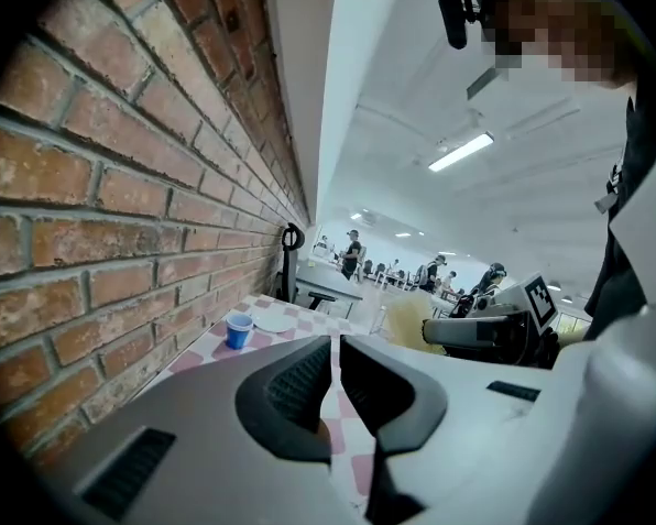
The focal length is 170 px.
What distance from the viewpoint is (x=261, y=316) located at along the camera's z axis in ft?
2.06

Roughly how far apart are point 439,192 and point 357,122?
2.40 meters

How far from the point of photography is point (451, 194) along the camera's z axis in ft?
10.24

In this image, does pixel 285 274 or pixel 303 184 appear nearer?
pixel 285 274

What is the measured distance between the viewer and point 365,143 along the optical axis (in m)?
2.57

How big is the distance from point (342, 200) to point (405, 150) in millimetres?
1669

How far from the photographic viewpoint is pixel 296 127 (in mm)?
446

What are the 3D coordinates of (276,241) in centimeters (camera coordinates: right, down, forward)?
(-33.3, -13.5, 105.4)

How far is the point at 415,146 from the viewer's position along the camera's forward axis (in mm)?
2154

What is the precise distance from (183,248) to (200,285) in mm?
130

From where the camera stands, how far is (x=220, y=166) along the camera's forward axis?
28.3 centimetres

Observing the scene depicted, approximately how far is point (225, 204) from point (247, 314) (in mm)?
434

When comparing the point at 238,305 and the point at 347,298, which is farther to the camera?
the point at 347,298

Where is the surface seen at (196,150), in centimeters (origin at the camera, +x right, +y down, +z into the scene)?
(-22.0, -18.3, 20.1)

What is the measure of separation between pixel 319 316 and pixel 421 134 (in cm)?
250.6

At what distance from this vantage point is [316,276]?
182.8cm

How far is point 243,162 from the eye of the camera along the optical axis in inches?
14.19

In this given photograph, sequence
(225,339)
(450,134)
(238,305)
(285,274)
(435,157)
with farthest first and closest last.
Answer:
(435,157)
(450,134)
(285,274)
(238,305)
(225,339)

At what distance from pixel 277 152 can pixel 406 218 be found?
3.67 metres

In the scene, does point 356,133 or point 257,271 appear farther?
point 356,133

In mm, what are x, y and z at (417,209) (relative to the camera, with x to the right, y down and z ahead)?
(2060, -1211, 3432)

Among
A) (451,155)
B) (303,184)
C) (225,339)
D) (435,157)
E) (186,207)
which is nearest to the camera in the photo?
(186,207)

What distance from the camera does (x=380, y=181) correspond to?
327.4cm
